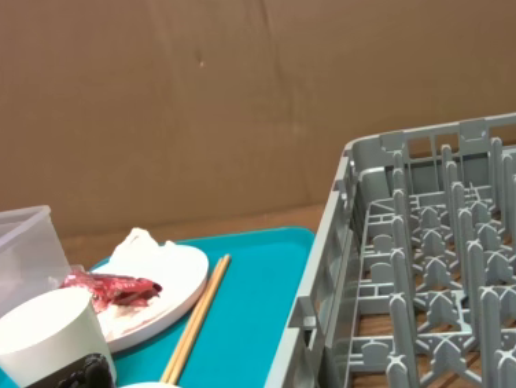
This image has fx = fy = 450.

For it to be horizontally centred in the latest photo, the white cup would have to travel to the right.
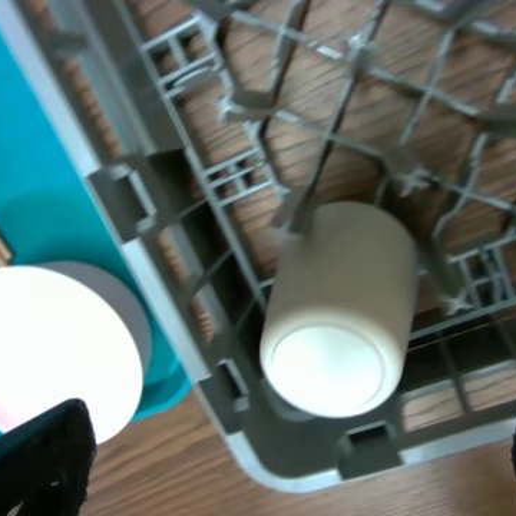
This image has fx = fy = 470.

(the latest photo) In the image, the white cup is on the right.
